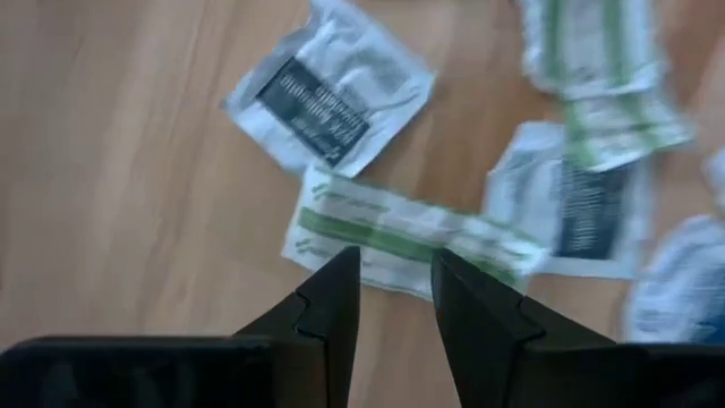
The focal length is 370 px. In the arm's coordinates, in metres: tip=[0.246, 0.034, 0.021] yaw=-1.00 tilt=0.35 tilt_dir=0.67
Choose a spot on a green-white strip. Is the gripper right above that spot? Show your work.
Green-white strip: at (409, 231)
Spot straight below the gripper: (396, 262)
Error right in the image ≈ 0.005 m
Error up in the image ≈ 0.011 m
Image right, in the arm's axes = (cos(yaw), sin(yaw)) = (cos(-1.00), sin(-1.00)) = (0.540, -0.841)
Image up, in the arm's axes = (-sin(yaw), cos(yaw)) = (0.841, 0.540)
Move = error right * image right + error up * image up = 0.005 * (0.540, -0.841) + 0.011 * (0.841, 0.540) = (0.012, 0.002) m
Goal = tip + move = (0.246, 0.034) + (0.012, 0.002) = (0.258, 0.036) m
Length of the move = sqrt(0.012^2 + 0.002^2) = 0.012 m
Lined up (within 0.02 m)? 0.012 < 0.02, so yes
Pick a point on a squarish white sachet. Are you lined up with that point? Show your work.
Squarish white sachet: at (329, 86)
Spot straight below the gripper: (396, 262)
Error right in the image ≈ -0.022 m
Error up in the image ≈ 0.060 m
Image right, in the arm's axes = (cos(yaw), sin(yaw)) = (cos(-1.00), sin(-1.00)) = (0.540, -0.841)
Image up, in the arm's axes = (-sin(yaw), cos(yaw)) = (0.841, 0.540)
Move = error right * image right + error up * image up = -0.022 * (0.540, -0.841) + 0.060 * (0.841, 0.540) = (0.039, 0.051) m
Goal = tip + move = (0.246, 0.034) + (0.039, 0.051) = (0.285, 0.085) m
Length of the move = sqrt(0.039^2 + 0.051^2) = 0.064 m
Lined up (within 0.02 m)? 0.064 >= 0.02, so no
